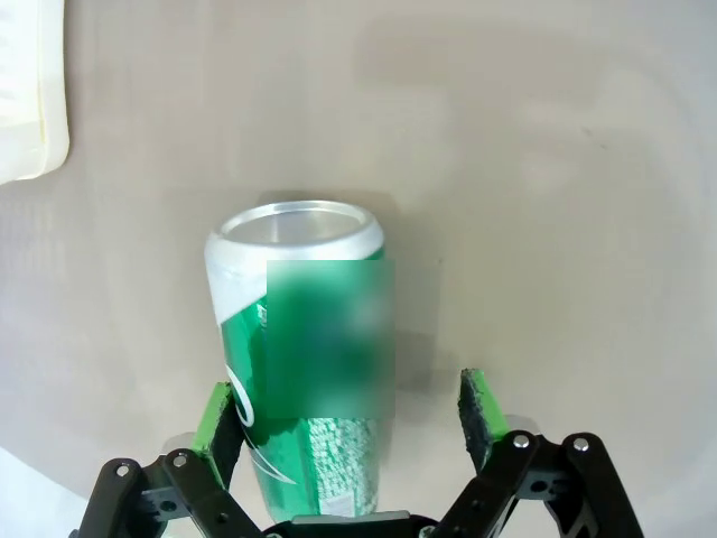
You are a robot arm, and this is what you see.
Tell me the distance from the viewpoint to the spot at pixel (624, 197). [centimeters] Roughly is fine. 11 cm
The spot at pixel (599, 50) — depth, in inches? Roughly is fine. 4 in
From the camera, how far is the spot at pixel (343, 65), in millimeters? 114 mm
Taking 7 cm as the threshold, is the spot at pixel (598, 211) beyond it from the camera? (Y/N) Y
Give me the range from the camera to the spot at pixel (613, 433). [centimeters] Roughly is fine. 15 cm
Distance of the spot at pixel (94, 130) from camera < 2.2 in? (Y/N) N
